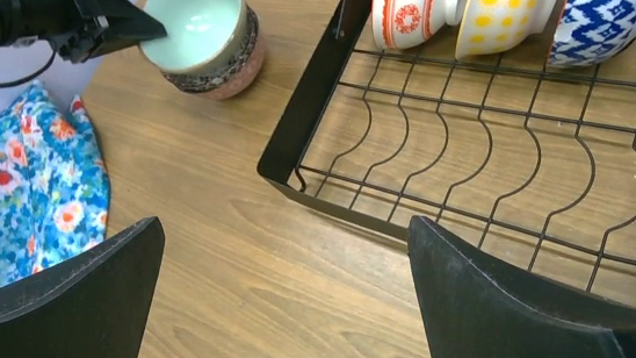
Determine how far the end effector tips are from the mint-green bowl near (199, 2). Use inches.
About 15.3 in.
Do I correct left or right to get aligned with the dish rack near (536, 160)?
Right.
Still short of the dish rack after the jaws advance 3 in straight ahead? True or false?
True.
